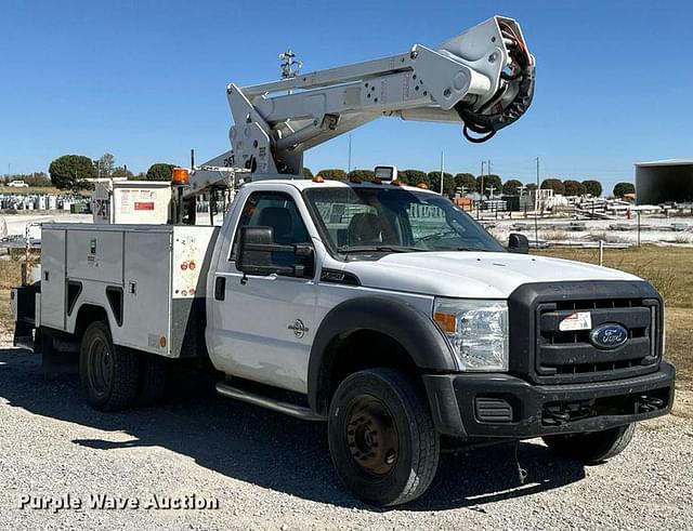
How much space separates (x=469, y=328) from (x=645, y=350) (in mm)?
1312

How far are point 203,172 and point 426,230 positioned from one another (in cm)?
333

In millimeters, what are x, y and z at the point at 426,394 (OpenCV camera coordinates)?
(474, 768, 5184)

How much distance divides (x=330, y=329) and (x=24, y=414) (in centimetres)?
381

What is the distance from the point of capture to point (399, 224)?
6.54 meters

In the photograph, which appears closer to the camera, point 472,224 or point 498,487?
point 498,487

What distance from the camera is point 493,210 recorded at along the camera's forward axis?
75.4 m

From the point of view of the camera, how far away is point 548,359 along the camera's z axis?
5.05 metres

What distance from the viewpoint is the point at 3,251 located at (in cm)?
2848

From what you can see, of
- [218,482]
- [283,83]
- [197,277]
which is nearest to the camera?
[218,482]

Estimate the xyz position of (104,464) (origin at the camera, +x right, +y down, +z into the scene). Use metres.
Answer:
(-1.75, 1.44, 6.30)

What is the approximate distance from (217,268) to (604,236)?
35.4 m

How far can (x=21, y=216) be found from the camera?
211 feet

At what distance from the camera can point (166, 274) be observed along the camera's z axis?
6.95m

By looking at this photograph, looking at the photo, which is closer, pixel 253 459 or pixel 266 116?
pixel 253 459

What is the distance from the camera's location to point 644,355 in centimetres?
552

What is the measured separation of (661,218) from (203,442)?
5969cm

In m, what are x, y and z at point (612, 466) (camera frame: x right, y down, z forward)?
(2.00, 1.51, 6.53)

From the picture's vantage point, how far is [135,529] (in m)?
5.00

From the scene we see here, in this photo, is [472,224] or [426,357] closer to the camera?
[426,357]

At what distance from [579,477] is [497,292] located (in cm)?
196

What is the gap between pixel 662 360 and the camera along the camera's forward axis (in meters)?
5.73

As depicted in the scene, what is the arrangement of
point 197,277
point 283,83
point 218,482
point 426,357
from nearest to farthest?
point 426,357, point 218,482, point 197,277, point 283,83
